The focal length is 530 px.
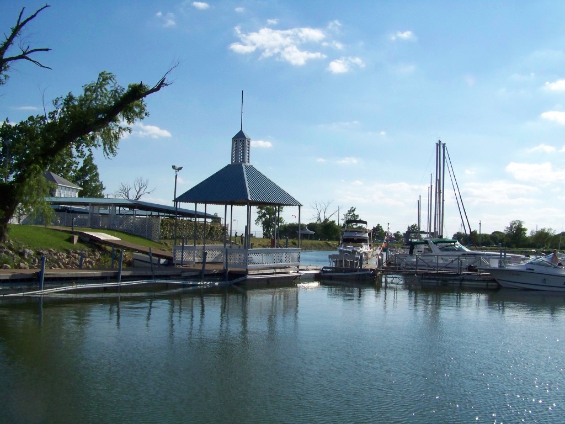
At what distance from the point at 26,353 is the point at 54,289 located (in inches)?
306

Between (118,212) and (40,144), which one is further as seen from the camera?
(118,212)

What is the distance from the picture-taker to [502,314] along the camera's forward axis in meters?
20.5

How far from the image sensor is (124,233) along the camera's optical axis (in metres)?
34.2

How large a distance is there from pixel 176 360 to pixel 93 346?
2.31 m

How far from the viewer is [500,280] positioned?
95.9ft

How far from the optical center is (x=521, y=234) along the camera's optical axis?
7912cm

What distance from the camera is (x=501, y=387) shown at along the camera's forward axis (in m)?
11.0

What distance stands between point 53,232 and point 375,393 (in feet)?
74.1

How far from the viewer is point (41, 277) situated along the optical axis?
738 inches

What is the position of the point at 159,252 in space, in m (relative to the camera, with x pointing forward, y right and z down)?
(29.88, -7.01, 2.31)

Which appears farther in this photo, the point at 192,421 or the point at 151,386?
the point at 151,386

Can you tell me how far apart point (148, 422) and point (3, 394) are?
2798 millimetres

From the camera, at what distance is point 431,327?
17.4 m

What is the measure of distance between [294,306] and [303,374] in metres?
9.56

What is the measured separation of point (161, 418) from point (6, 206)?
53.3ft

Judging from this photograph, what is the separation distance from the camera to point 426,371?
11.9 metres

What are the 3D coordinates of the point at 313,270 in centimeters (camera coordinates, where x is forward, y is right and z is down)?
(3189, 186, 357)

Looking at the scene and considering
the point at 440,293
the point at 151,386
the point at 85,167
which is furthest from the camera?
the point at 85,167

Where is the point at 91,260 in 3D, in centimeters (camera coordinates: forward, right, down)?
(2664, -967, 248)

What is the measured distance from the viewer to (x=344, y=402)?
32.1ft

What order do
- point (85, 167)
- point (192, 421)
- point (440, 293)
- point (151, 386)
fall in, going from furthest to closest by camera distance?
point (85, 167) > point (440, 293) > point (151, 386) > point (192, 421)

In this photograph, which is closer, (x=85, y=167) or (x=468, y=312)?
(x=468, y=312)
